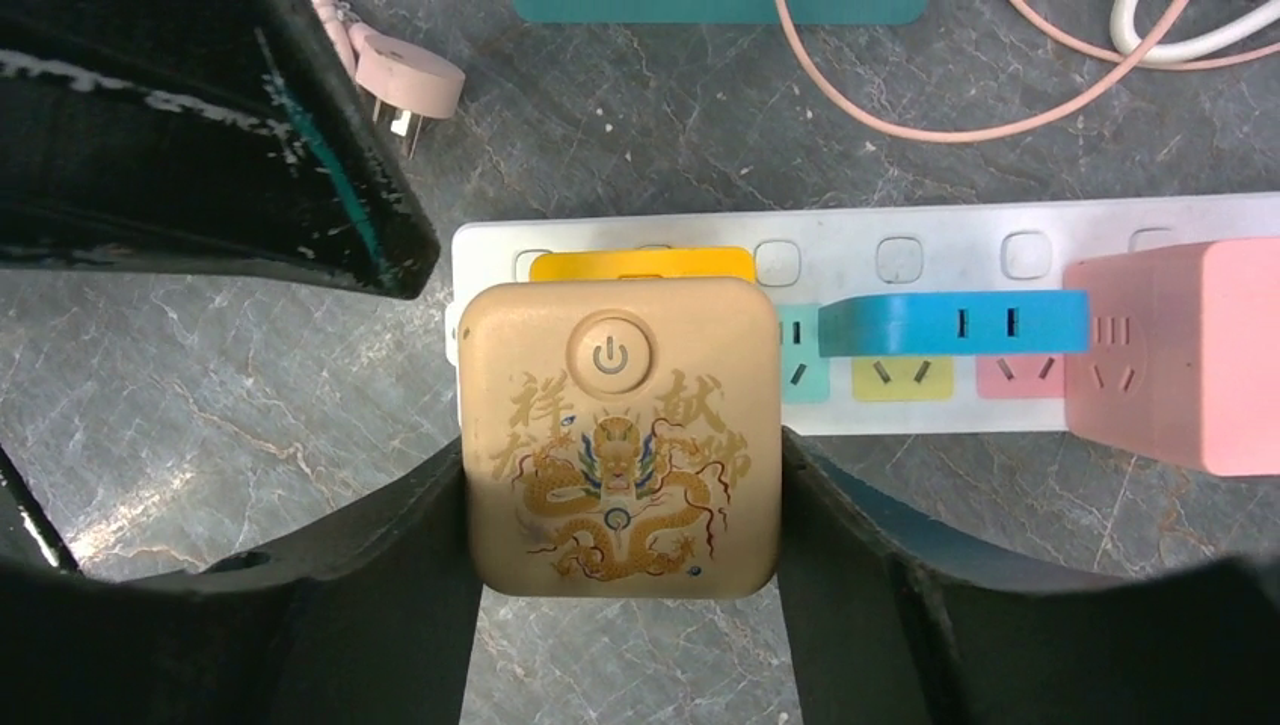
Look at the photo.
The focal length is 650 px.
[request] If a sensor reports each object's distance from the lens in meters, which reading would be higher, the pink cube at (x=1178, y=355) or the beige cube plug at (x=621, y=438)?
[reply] the pink cube
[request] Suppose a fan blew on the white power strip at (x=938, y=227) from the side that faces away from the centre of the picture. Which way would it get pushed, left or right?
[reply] left
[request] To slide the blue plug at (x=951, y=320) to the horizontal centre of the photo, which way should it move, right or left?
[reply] left
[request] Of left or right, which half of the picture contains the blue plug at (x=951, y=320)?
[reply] right
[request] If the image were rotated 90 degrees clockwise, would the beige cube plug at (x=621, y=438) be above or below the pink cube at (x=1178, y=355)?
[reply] above
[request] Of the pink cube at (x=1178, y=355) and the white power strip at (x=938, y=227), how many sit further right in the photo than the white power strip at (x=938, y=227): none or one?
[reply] one
